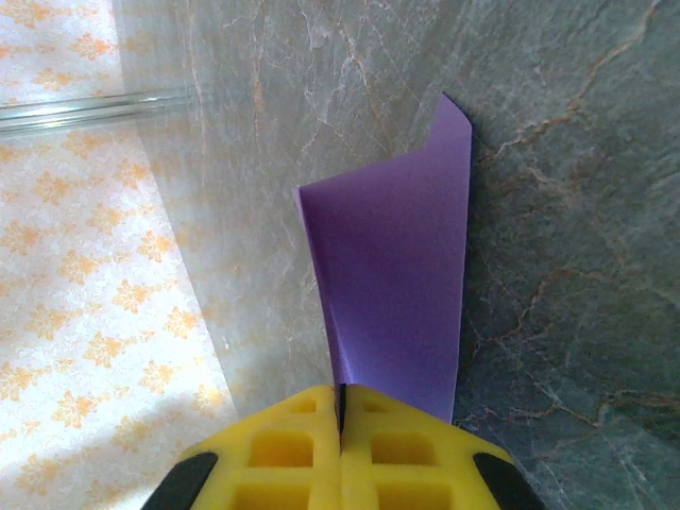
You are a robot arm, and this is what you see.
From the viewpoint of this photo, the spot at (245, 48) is 18.8 centimetres away.
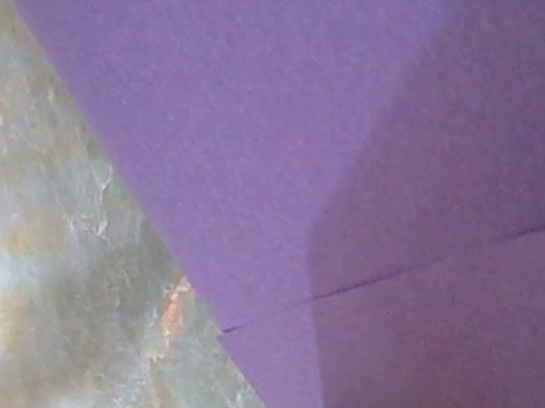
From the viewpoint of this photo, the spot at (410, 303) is 7.4 centimetres away.
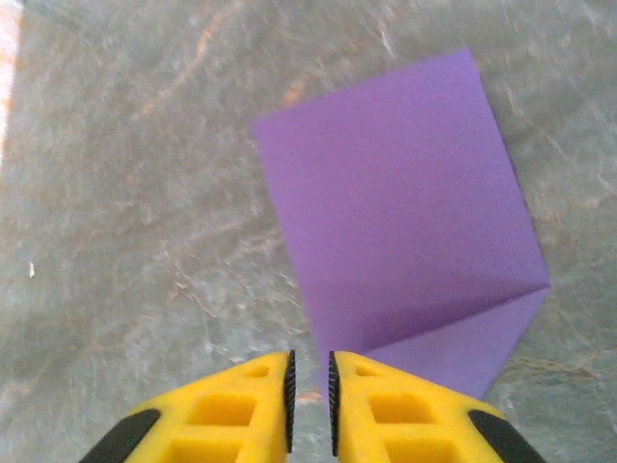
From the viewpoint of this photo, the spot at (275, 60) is 23.7 centimetres away.
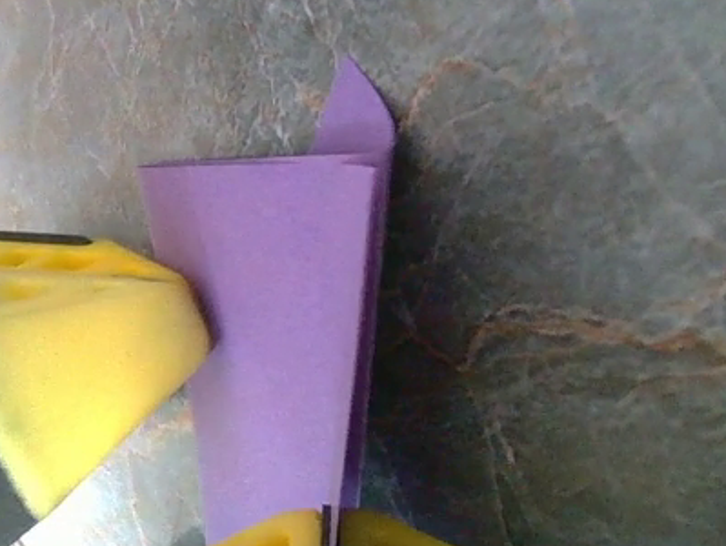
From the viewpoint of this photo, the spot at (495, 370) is 7.8 centimetres away.
